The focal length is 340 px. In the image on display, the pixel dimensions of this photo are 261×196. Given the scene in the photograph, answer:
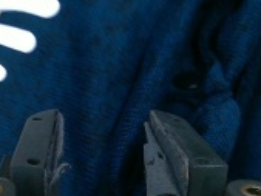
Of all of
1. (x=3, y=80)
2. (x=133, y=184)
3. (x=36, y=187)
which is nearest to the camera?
(x=36, y=187)

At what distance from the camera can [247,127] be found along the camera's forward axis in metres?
0.174

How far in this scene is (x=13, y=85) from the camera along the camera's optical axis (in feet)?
0.497

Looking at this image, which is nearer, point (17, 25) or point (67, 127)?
point (67, 127)

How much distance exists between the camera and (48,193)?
0.076m

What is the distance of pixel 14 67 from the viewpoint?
0.154 meters

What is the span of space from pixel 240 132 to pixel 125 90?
66 mm

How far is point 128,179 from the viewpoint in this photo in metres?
0.128

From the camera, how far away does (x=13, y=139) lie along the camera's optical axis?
0.143 m

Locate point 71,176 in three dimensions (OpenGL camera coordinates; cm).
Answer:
(-2.4, -3.2, -13.3)

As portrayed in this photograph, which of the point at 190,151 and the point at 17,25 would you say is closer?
the point at 190,151

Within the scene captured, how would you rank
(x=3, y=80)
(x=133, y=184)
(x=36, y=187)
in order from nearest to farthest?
(x=36, y=187), (x=133, y=184), (x=3, y=80)

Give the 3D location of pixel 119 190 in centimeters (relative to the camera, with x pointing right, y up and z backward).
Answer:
(-0.4, -3.4, -12.2)

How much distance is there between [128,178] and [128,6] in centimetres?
7.7

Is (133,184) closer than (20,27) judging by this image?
Yes

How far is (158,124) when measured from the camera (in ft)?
0.344

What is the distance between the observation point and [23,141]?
0.276 ft

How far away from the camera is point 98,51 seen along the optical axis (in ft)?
0.486

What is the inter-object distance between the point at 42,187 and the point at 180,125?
4.5cm

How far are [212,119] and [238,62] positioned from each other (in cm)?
4.7

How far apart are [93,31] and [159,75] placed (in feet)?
0.122

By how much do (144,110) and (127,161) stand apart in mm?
21

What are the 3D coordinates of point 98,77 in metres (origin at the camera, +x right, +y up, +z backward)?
(-0.014, 0.009, -0.145)
